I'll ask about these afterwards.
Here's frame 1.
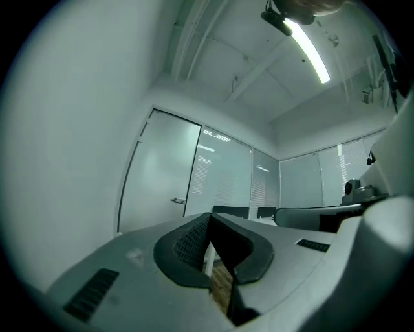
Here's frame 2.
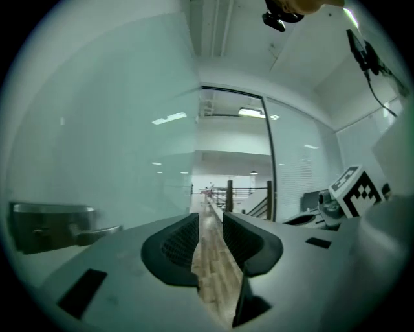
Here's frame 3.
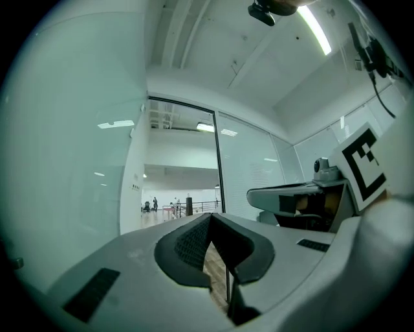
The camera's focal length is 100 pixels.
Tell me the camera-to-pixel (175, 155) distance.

2.73 meters

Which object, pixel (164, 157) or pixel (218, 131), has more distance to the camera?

pixel (164, 157)

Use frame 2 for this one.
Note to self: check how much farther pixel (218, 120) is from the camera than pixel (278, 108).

1.88 meters

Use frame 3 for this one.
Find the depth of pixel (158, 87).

1.03 meters

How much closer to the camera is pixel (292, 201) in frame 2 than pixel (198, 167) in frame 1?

0.58 meters

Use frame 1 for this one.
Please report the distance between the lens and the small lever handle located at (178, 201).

1.26 meters

